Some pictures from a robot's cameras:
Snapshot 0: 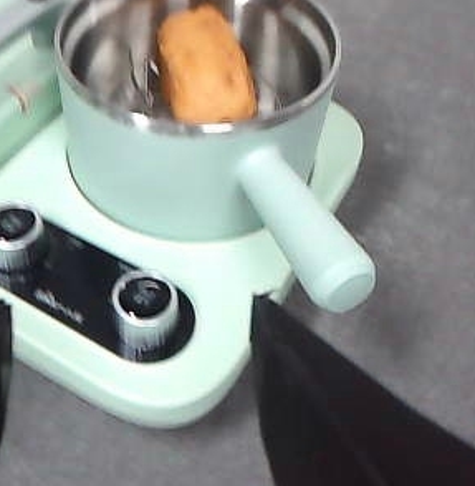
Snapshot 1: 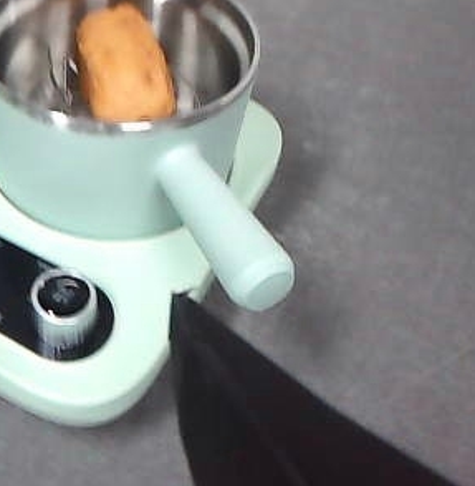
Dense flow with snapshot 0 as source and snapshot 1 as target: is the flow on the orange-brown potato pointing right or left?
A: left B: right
A: left
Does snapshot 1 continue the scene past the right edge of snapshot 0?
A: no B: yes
B: yes
